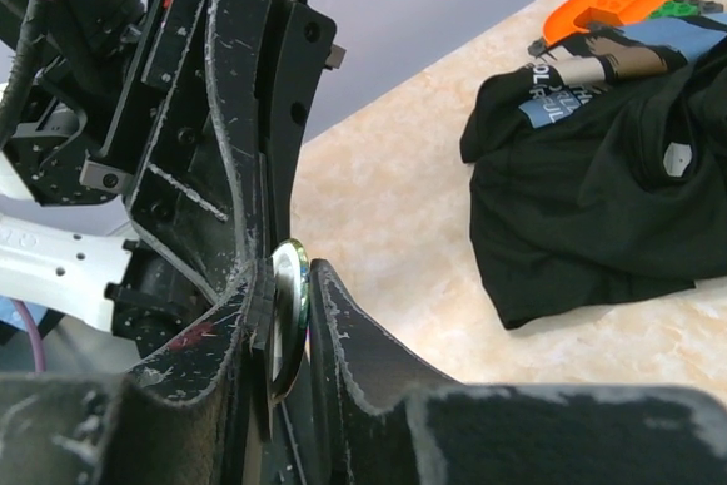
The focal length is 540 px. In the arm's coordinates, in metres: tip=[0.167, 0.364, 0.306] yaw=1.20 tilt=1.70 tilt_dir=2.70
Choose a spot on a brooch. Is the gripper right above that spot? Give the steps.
Brooch: pixel (289, 318)
Going straight down, the gripper lands: below the picture
Error right in the picture ≈ 0.003 m
Error up in the picture ≈ -0.020 m, ignoring height (the point only appears above the landing spot because of the viewpoint)
Picture right, in the arm's axes = (cos(yaw), sin(yaw)) = (cos(1.20), sin(1.20)) = (0.362, 0.932)
Picture up, in the arm's axes = (-sin(yaw), cos(yaw)) = (-0.932, 0.362)
Move = error right * picture right + error up * picture up = 0.003 * (0.362, 0.932) + (-0.020) * (-0.932, 0.362) = (0.020, -0.004) m
Goal = tip + move = (0.167, 0.364) + (0.020, -0.004) = (0.187, 0.360) m
Length of the move = sqrt(0.020^2 + (-0.004)^2) = 0.02040 m
Lined up (within 0.02 m)? 0.02040 >= 0.02, so no
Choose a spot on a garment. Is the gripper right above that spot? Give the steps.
Garment: pixel (638, 184)
Going straight down, the gripper lands: below the picture
Error right in the picture ≈ 0.159 m
Error up in the picture ≈ 0.190 m
Picture right, in the arm's axes = (cos(yaw), sin(yaw)) = (cos(1.20), sin(1.20)) = (0.362, 0.932)
Picture up, in the arm's axes = (-sin(yaw), cos(yaw)) = (-0.932, 0.362)
Move = error right * picture right + error up * picture up = 0.159 * (0.362, 0.932) + 0.190 * (-0.932, 0.362) = (-0.120, 0.217) m
Goal = tip + move = (0.167, 0.364) + (-0.120, 0.217) = (0.047, 0.581) m
Length of the move = sqrt((-0.120)^2 + 0.217^2) = 0.248 m
Lined up (within 0.02 m)? 0.248 >= 0.02, so no
